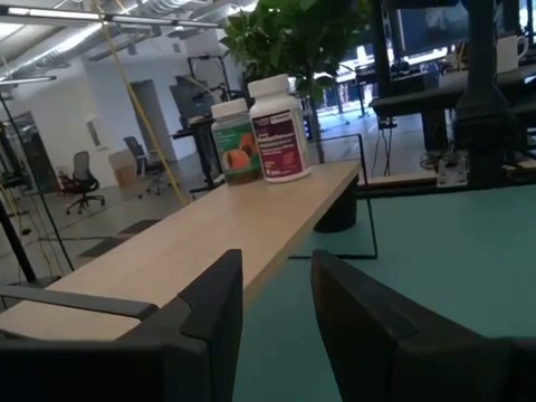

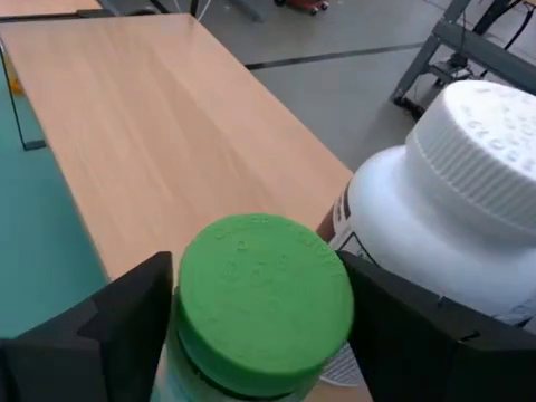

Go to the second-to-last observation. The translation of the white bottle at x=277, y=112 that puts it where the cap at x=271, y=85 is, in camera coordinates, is 6 millimeters to the left, 34 millimeters up and 4 millimeters forward.
